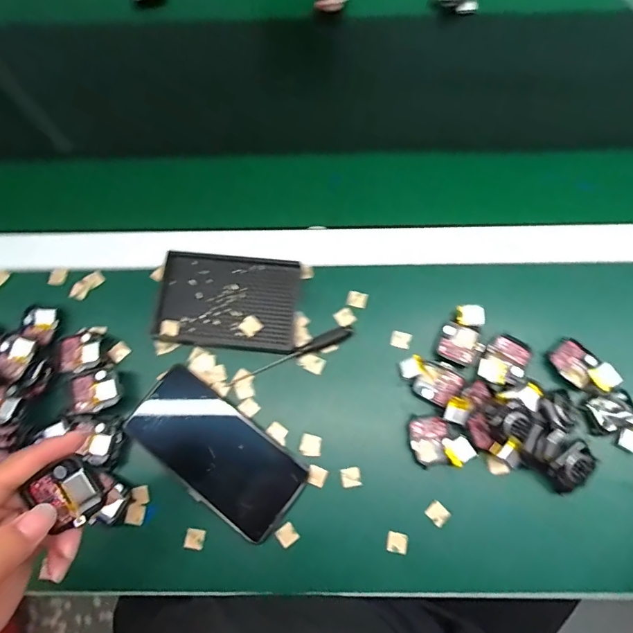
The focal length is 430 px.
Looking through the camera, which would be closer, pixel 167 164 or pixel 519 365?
pixel 519 365

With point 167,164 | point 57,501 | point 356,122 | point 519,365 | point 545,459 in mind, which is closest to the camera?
point 57,501

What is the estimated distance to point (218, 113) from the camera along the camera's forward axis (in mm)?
750

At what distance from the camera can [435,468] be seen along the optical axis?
385 millimetres

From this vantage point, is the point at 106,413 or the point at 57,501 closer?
the point at 57,501

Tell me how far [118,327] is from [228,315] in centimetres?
11.9

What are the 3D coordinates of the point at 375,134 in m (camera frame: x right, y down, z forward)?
(0.143, -0.445, 1.056)

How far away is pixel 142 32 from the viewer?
0.568 metres

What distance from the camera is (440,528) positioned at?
0.376 metres

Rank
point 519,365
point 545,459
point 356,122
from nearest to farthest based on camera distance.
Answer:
point 545,459 < point 519,365 < point 356,122

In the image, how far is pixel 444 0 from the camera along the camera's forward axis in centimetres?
54.4

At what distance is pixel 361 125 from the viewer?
3.384 ft

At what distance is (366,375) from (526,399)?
0.474 feet

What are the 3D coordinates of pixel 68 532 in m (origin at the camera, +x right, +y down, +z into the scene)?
(-0.146, 0.127, 0.253)

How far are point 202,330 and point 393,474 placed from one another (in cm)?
22.3

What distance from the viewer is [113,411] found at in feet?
1.294

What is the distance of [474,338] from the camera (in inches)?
16.32

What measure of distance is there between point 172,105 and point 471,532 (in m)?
0.655

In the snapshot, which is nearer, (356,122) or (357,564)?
(357,564)

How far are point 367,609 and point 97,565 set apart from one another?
0.231 meters

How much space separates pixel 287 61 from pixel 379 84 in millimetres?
218

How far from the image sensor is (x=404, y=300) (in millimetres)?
430

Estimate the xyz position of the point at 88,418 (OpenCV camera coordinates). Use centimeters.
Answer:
(-20.6, 9.2, 39.0)
